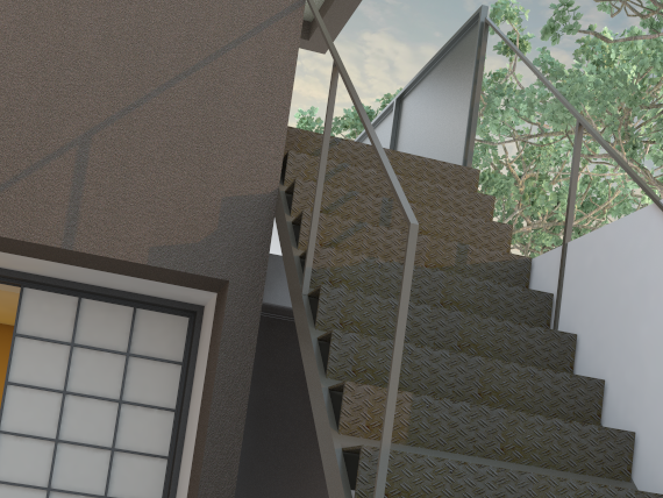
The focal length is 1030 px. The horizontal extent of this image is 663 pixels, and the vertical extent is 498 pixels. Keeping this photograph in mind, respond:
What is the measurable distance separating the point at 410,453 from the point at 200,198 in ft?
7.12

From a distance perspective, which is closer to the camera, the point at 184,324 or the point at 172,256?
the point at 172,256

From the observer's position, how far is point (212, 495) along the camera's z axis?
4.66 meters

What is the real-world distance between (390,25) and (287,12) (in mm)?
14014

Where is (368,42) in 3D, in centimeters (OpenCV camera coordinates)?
(61, -355, 1893)

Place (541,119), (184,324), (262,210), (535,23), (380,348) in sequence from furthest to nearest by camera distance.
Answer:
(535,23) → (541,119) → (184,324) → (262,210) → (380,348)

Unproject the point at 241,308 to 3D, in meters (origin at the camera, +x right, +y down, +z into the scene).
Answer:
(-0.43, 0.28, 4.91)

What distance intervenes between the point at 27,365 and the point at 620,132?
4.16 m

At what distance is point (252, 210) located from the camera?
5044 millimetres

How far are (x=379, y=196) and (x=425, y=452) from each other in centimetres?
203

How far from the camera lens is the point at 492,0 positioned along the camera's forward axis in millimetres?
19199

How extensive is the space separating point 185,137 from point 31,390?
61.1 inches

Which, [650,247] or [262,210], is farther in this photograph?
[262,210]

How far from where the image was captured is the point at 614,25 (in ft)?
62.2

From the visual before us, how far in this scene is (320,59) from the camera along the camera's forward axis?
61.5 ft

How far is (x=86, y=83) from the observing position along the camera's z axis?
4.95 m

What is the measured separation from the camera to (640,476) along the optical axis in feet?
12.0

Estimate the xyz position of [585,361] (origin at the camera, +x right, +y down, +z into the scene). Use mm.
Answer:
(1025, 457, 4225)

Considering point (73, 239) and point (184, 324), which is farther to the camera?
point (184, 324)

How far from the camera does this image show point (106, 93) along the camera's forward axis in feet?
16.3

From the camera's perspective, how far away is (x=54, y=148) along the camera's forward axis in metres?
4.83

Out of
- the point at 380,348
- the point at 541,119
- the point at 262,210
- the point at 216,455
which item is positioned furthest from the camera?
the point at 541,119

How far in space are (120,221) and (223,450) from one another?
1180mm
